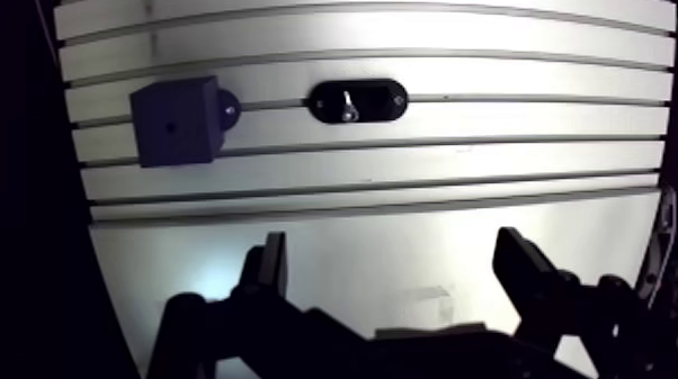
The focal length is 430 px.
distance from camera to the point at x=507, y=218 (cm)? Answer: approx. 50.8 centimeters
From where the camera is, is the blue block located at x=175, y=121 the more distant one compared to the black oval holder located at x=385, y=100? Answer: no
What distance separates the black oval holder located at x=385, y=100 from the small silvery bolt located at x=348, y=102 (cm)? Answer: approx. 4.1 centimeters
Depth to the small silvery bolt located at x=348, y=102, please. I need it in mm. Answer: approx. 430 millimeters
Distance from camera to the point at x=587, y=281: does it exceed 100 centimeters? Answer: no
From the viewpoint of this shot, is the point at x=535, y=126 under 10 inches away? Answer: no
